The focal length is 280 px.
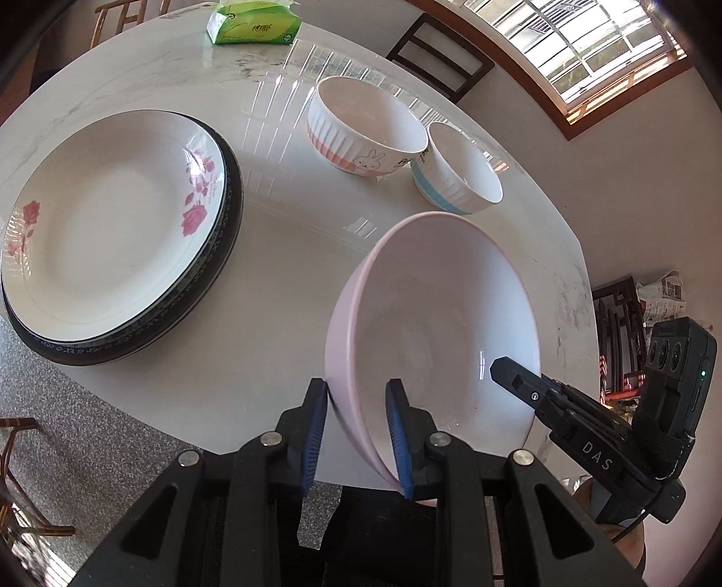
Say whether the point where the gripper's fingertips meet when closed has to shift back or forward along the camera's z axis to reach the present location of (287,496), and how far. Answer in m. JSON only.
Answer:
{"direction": "back", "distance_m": 0.068}

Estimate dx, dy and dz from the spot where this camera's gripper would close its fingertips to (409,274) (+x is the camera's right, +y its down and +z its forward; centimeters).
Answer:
(3.3, -5.8, 3.8)

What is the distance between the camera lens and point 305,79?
26.5cm

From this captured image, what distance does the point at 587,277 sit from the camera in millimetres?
609

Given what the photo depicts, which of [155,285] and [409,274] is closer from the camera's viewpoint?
[155,285]

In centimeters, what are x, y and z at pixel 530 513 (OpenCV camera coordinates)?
(4.2, 4.8, 4.3)

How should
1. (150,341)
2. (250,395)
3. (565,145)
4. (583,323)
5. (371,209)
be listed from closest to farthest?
1. (150,341)
2. (250,395)
3. (371,209)
4. (583,323)
5. (565,145)

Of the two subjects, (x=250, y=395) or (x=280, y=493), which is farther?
(x=250, y=395)

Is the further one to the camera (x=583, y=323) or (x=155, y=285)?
(x=583, y=323)

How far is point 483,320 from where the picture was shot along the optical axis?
7.19 inches

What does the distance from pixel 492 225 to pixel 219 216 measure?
352mm

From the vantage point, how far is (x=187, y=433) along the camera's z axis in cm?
13.0

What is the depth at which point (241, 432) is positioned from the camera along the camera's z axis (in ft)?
0.48

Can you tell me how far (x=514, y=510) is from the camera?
1.97 inches

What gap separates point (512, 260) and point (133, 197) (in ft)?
1.43

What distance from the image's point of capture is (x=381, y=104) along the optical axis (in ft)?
0.75

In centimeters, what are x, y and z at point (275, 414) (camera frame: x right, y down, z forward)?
(-5.1, 6.4, 15.9)

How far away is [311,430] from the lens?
8.4 cm

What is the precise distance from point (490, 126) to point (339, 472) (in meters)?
1.32

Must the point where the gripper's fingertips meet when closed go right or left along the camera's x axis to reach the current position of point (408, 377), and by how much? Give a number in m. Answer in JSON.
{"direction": "right", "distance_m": 0.034}

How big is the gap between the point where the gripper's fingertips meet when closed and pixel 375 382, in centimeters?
3.2

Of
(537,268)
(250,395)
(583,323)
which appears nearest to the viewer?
(250,395)

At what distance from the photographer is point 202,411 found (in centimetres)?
13.9

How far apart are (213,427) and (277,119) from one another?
275 mm

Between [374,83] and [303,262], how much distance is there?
0.37m

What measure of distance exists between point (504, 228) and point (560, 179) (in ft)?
3.83

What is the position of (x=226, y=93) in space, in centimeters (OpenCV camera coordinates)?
(-13.9, -23.4, 20.3)
